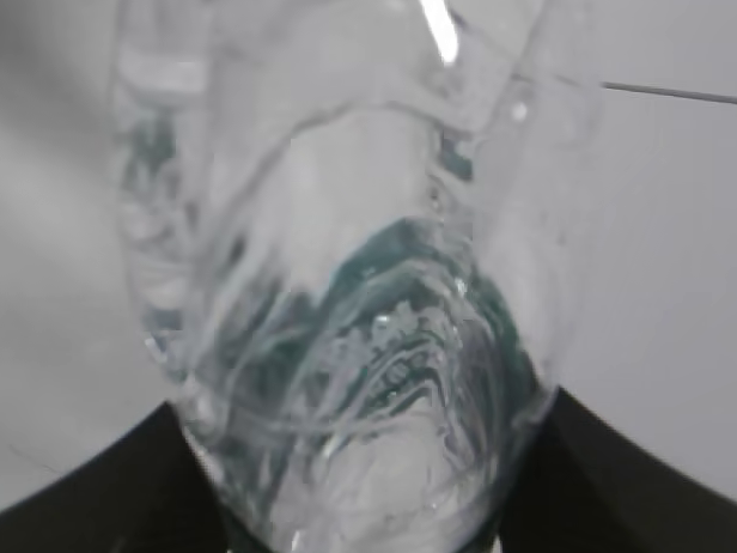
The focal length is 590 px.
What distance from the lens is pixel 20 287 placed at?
216 millimetres

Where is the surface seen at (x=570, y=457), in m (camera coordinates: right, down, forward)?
(0.026, 0.023, 0.078)

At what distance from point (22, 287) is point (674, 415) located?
0.322 metres

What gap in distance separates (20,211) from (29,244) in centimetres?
1.3

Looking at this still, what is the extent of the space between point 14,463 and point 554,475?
227 mm

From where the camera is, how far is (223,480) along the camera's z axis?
9.5 cm

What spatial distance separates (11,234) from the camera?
0.685 feet

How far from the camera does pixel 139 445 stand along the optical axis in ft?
0.264

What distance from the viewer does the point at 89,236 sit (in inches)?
9.15

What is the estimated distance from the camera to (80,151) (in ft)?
0.724

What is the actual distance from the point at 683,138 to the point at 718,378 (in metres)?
0.154

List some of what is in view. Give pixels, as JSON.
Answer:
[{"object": "bottle", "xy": [343, 285]}]

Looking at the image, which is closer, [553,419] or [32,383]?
[553,419]

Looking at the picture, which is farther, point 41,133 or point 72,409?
point 72,409

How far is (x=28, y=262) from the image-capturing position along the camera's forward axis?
0.709ft

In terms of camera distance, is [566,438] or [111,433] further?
[111,433]

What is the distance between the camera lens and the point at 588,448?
0.080 m

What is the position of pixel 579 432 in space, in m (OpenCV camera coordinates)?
(0.030, 0.022, 0.084)
